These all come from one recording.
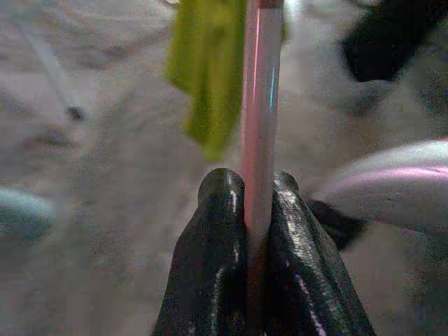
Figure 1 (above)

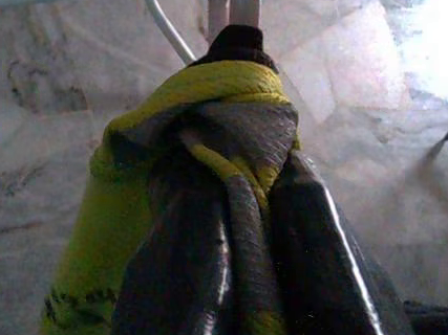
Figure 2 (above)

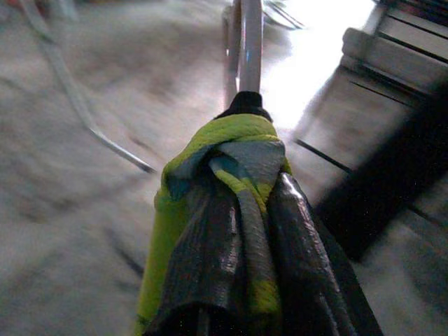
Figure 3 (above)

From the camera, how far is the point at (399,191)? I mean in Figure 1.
282 millimetres
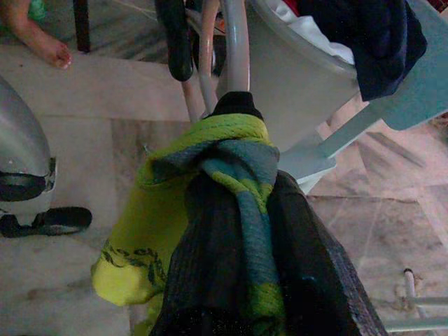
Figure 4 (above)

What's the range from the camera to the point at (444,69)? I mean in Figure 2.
1075 millimetres
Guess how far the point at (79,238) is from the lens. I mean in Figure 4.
710 millimetres
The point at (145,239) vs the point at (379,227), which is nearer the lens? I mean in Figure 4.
the point at (145,239)
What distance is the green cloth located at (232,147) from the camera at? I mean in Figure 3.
76 millimetres
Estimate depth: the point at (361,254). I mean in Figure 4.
990 millimetres
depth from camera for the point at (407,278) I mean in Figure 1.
826 millimetres
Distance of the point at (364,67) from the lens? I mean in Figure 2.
1004 millimetres
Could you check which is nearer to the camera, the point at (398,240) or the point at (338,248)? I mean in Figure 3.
the point at (338,248)
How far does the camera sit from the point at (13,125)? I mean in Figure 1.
739 millimetres
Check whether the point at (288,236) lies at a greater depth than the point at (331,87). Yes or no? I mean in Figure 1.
no
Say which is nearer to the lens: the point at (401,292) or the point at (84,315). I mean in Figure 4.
the point at (84,315)
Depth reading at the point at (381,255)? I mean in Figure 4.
1018 millimetres
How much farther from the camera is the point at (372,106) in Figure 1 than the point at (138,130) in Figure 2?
912 millimetres
